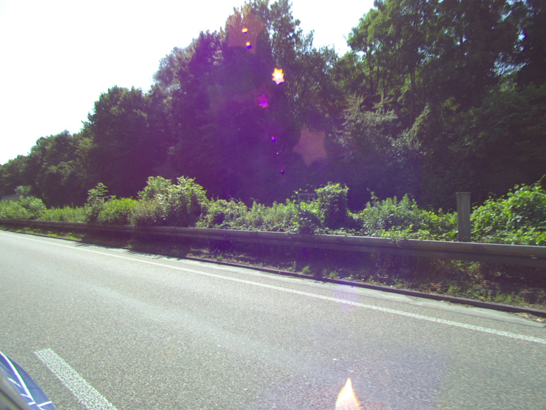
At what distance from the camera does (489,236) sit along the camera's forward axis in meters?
6.34

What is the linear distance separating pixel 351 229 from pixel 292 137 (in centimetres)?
2490

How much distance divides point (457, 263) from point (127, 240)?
13.2 m

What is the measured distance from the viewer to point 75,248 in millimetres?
13864

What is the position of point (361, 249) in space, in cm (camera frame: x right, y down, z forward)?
(179, 86, 679)

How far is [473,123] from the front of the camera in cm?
1908

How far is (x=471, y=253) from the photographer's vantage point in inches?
214

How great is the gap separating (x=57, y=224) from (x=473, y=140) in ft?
79.9

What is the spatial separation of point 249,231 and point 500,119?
16.3 meters

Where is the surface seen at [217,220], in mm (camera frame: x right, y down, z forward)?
(-1764, 488, 11039)

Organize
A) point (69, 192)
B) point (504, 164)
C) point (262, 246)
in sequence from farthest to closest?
point (69, 192), point (504, 164), point (262, 246)

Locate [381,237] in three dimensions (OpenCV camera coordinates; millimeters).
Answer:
(2427, 720, 7570)

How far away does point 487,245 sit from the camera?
523 centimetres

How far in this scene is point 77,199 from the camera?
6563 cm

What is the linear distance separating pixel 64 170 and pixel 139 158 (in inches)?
1196

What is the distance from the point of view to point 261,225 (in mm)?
9553

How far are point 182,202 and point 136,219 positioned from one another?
344 centimetres

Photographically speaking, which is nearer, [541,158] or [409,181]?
[541,158]

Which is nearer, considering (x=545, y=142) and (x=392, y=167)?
(x=545, y=142)

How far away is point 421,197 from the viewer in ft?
74.1

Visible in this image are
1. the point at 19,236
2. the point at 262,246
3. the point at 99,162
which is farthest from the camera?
the point at 99,162

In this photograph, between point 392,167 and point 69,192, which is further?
point 69,192

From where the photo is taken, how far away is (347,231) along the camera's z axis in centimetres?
785
